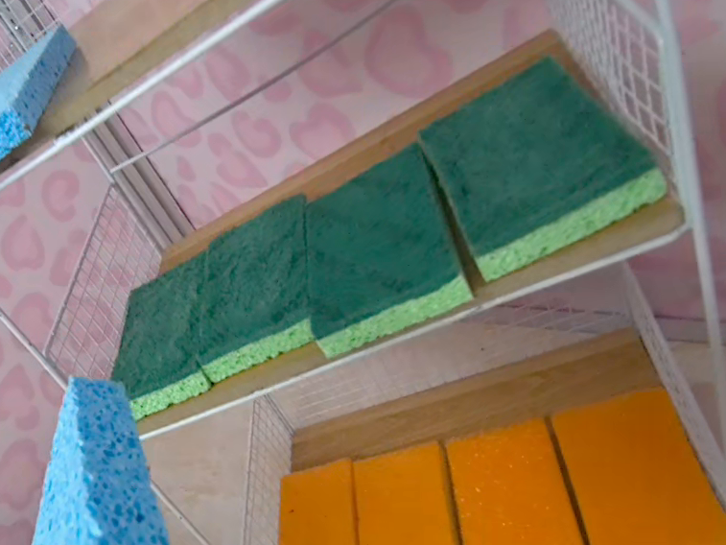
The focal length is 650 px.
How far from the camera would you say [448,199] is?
1.196 ft

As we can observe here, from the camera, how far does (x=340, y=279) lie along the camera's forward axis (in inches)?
13.41

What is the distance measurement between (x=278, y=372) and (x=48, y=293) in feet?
1.735

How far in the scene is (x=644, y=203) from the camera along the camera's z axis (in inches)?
12.39

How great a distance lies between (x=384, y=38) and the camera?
567 mm

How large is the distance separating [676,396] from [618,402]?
3.2 centimetres

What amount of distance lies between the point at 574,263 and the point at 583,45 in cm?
13.5

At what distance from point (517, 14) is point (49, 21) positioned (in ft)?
1.647

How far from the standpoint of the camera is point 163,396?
0.355 m

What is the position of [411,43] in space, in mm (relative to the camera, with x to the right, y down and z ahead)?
(27, -161, 561)

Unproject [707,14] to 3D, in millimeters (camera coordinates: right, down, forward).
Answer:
(178, -131, 474)

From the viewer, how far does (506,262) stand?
1.049 feet

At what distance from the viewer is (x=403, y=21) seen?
1.807ft

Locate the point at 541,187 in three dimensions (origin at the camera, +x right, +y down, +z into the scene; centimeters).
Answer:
(6.8, -3.1, 32.2)

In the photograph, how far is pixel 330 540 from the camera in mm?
519

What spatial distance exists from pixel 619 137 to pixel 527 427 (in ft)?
0.875

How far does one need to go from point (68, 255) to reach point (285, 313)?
1.784ft

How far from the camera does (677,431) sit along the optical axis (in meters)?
0.496
